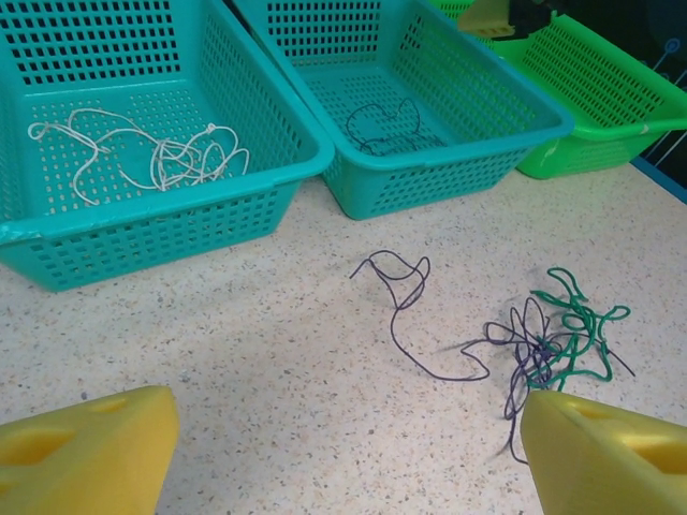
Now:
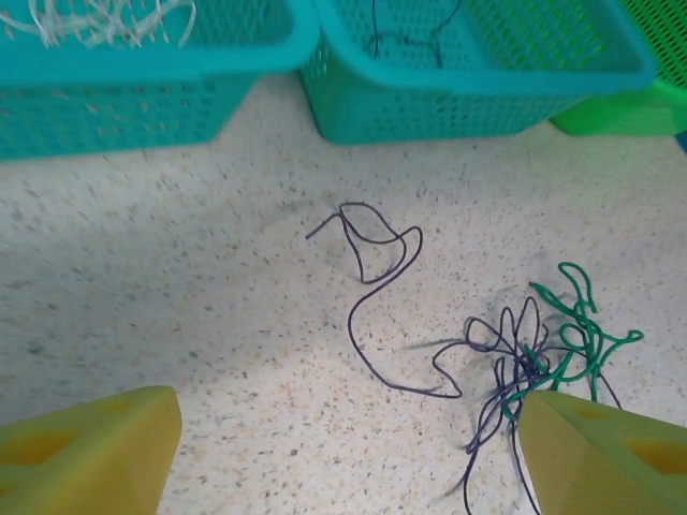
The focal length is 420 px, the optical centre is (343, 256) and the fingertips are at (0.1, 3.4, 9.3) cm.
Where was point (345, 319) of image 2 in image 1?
[390, 335]
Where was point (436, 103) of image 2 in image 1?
[420, 175]
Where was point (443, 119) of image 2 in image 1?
[430, 186]
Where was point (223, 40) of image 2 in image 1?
[272, 167]
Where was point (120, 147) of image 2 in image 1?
[215, 246]
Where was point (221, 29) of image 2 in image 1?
[269, 161]
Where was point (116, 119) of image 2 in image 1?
[210, 227]
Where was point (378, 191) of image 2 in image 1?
[395, 246]
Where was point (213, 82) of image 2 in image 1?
[272, 189]
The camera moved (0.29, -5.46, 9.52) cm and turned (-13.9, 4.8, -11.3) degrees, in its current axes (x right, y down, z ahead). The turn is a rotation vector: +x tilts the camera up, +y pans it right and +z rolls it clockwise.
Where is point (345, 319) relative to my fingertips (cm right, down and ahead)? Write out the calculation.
In image 1: (390, 335)
Lens distortion: small
Without the rotation = (390, 335) rotated by (13.9, -4.8, 11.3) degrees = (348, 237)
Disparity in y = 237 − 319 = -82 px
Pixels from centre = 237 − 256 = -19 px
Depth = (focal length × move down − pixels from centre × move ahead) / disparity = (420 × (-5.46) − (-19) × 9.52) / (-82) = (-2293.2 − (-180.88)) / (-82) = -2112.32 / (-82) = 25.8 cm
Right of the camera = (x − centre x) × depth / focal length = (345 − 343) × 25.8 / 420 = 0.1 cm
Down from the camera = (y − centre y) × depth / focal length = (319 − 256) × 25.8 / 420 = 3.9 cm
From the fingertips = (right, down, depth) − fingertips = (0.1, 3.9, 25.8) − (0.1, 3.4, 9.3) = (0.0, 0.5, 16.5) cm
Would the fingertips close on that exact spot? no
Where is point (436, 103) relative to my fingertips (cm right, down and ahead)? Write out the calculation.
In image 1: (420, 175)
Lens distortion: small
Without the rotation = (420, 175) rotated by (13.9, -4.8, 11.3) degrees = (414, 79)
Disparity in y = 79 − 103 = -24 px
Pixels from centre = 79 − 256 = -177 px
Depth = (focal length × move down − pixels from centre × move ahead) / disparity = (420 × (-5.46) − (-177) × 9.52) / (-24) = (-2293.2 − (-1685.04)) / (-24) = -608.16 / (-24) = 25.3 cm
Right of the camera = (x − centre x) × depth / focal length = (436 − 343) × 25.3 / 420 = 5.6 cm
Down from the camera = (y − centre y) × depth / focal length = (103 − 256) × 25.3 / 420 = -9.2 cm
From the fingertips = (right, down, depth) − fingertips = (5.6, -9.2, 25.3) − (0.1, 3.4, 9.3) = (5.5, -12.6, 16.0) cm
Would the fingertips close on that exact spot? no
